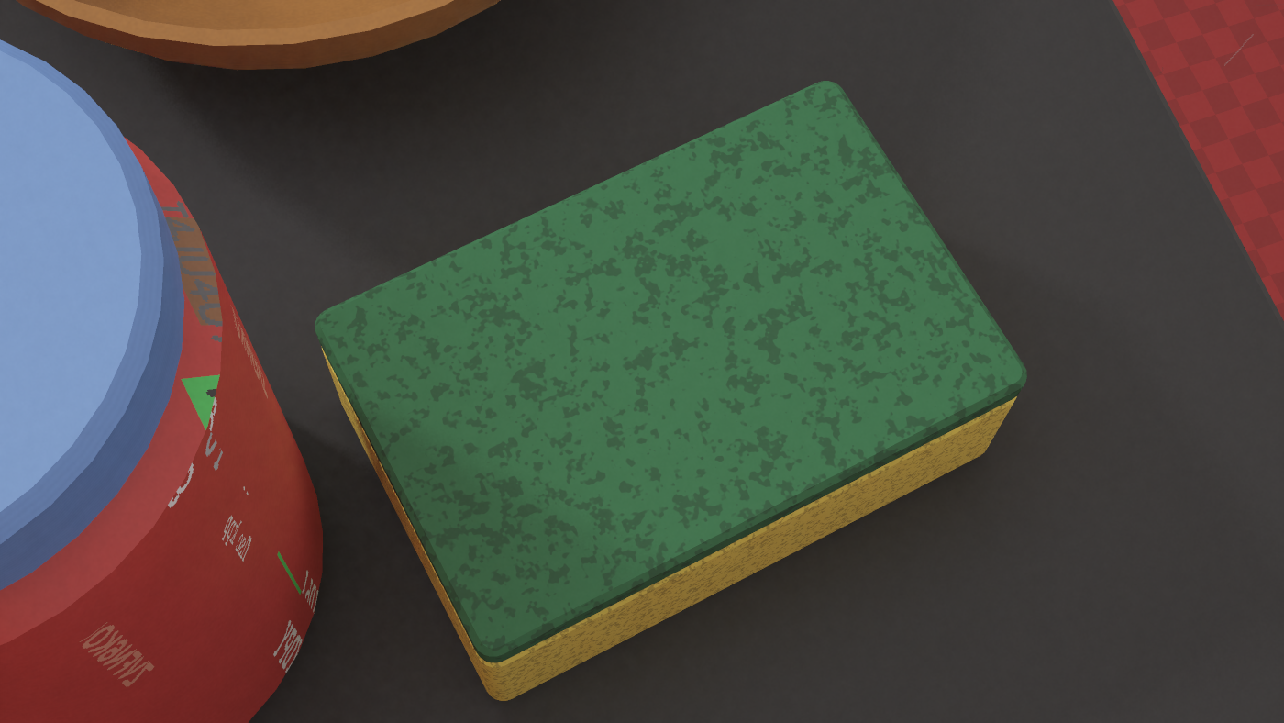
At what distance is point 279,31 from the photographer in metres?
0.30

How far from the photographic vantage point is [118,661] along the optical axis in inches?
9.05

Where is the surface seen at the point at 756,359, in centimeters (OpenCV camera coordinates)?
(1.8, 0.0, 28.4)

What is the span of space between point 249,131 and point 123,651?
0.436 feet

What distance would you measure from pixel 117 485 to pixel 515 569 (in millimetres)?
79

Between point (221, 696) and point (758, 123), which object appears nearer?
point (221, 696)

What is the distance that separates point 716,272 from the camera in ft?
0.95

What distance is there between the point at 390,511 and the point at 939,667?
0.312 ft

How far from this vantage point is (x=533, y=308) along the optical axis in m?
0.29

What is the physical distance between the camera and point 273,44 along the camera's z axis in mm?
297

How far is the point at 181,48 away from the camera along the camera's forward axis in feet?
0.98

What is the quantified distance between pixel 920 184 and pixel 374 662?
0.13 metres

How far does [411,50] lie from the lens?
34.3 cm

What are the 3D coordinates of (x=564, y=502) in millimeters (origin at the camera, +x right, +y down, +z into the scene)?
(-12, 21, 275)

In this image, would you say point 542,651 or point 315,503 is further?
point 315,503

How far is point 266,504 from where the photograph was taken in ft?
0.82

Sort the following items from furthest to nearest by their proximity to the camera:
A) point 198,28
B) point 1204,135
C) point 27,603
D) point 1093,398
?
point 1204,135 > point 1093,398 > point 198,28 > point 27,603
